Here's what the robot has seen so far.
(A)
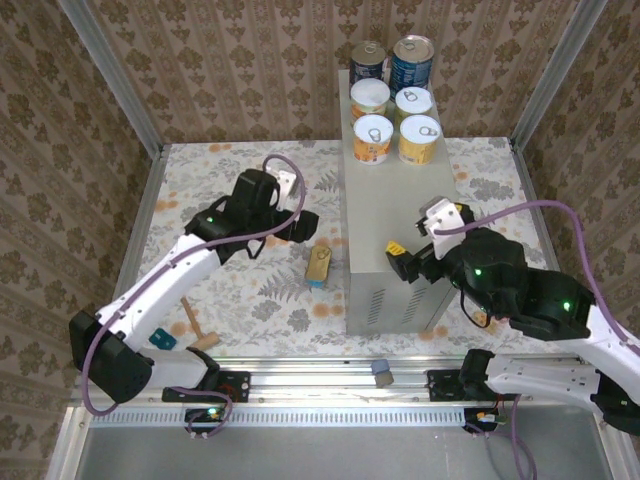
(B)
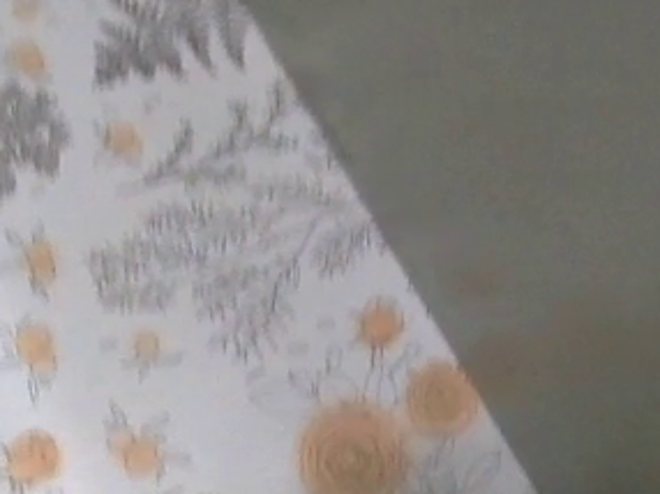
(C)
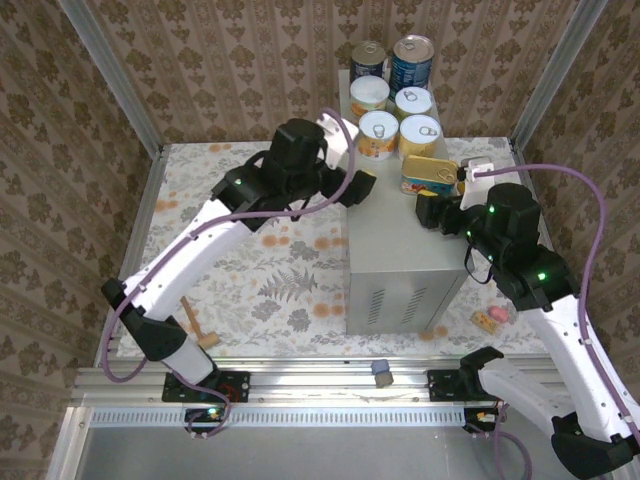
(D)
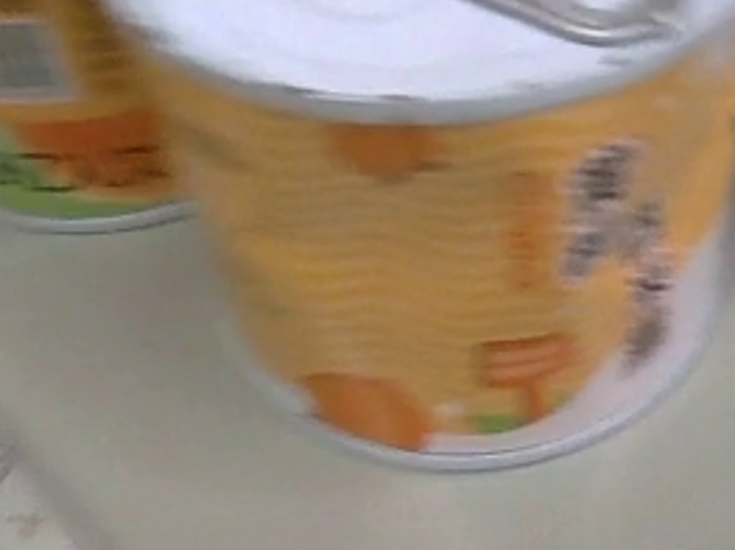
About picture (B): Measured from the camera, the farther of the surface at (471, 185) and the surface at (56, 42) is the surface at (56, 42).
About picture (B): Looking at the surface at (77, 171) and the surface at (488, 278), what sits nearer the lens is the surface at (488, 278).
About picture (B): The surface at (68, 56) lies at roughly 39.8 cm from the camera.
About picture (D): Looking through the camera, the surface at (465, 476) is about 14.1 cm away.
